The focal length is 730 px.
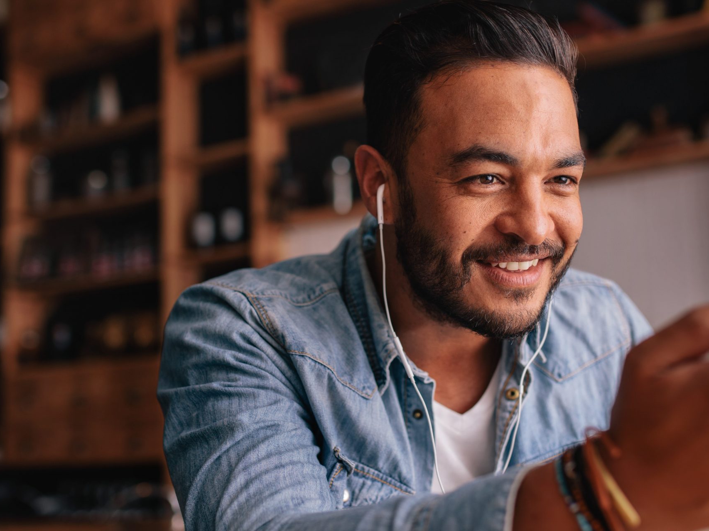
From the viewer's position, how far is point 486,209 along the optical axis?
1112 mm

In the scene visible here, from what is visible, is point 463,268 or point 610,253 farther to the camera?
point 610,253

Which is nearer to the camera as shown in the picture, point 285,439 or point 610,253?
point 285,439

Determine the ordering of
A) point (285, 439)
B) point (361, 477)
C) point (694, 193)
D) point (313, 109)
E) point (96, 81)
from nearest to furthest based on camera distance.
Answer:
point (285, 439)
point (361, 477)
point (694, 193)
point (313, 109)
point (96, 81)

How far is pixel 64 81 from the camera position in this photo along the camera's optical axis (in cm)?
481

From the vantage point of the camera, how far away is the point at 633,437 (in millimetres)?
527

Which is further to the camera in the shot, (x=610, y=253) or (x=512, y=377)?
(x=610, y=253)

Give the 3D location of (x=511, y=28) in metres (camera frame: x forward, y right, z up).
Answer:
(1.21, 0.26, 0.40)

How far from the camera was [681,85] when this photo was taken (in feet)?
9.83

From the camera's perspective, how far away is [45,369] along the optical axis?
4164 millimetres

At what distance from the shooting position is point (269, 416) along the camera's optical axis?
1017 millimetres

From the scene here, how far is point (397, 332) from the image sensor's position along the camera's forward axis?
4.41ft

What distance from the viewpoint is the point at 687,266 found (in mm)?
2851

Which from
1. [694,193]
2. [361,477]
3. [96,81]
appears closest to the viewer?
[361,477]

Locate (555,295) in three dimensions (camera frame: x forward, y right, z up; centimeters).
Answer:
(146, 41, -6)

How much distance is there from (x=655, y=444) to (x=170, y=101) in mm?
3807

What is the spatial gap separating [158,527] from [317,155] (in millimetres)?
1957

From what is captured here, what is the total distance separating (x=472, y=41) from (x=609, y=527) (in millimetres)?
857

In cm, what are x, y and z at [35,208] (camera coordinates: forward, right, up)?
(444, -185, 34)

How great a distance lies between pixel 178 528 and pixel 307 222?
5.09 feet

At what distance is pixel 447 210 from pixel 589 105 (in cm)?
232

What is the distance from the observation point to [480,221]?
1.12 metres

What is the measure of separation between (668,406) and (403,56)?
35.9 inches
